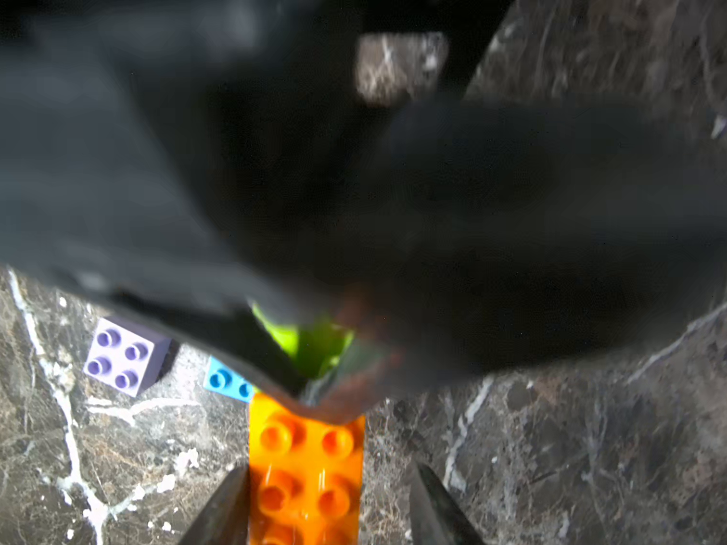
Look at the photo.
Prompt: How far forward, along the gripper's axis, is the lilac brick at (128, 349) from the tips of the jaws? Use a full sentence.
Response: In the gripper's forward direction, the gap from the tips to the lilac brick at (128, 349) measures 7.9 centimeters.

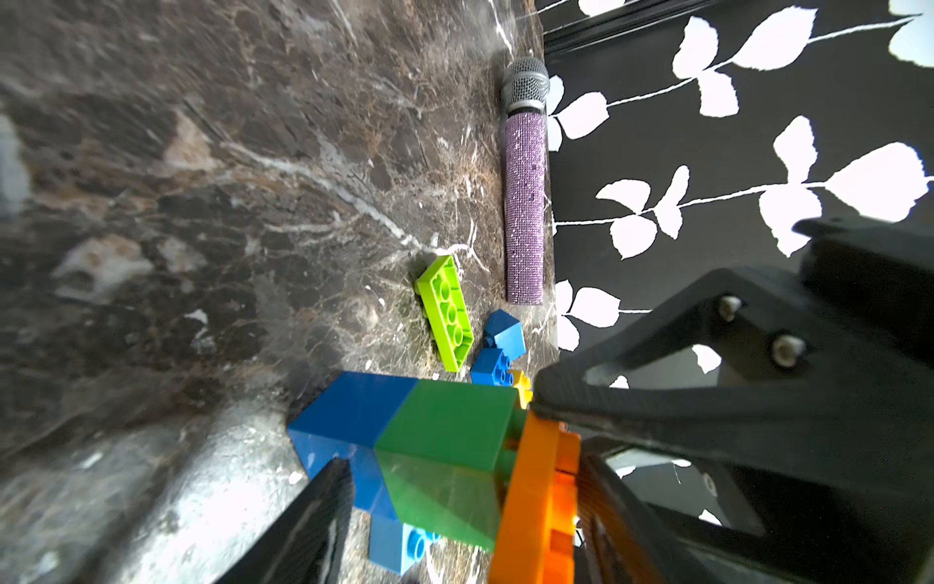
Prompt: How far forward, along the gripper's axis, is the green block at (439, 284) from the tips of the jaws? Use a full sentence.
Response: In the gripper's forward direction, the gap from the tips to the green block at (439, 284) measures 11.4 centimeters.

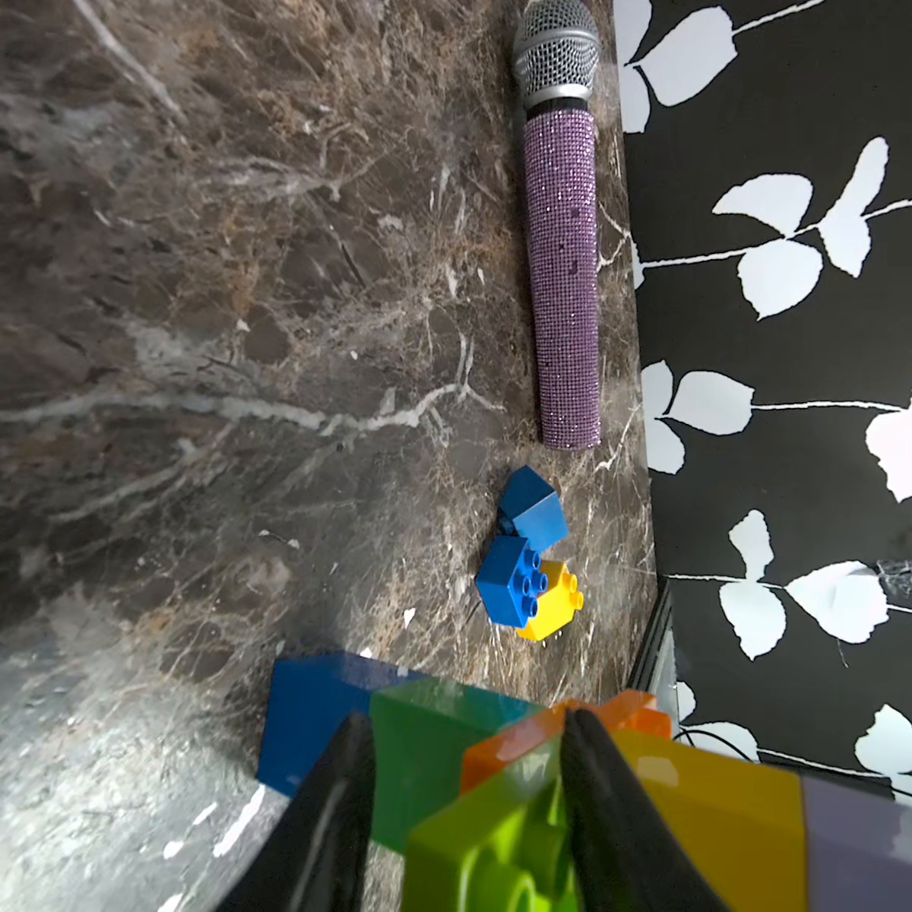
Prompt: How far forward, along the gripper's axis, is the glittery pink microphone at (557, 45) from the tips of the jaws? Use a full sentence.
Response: In the gripper's forward direction, the gap from the tips to the glittery pink microphone at (557, 45) measures 27.6 centimeters.

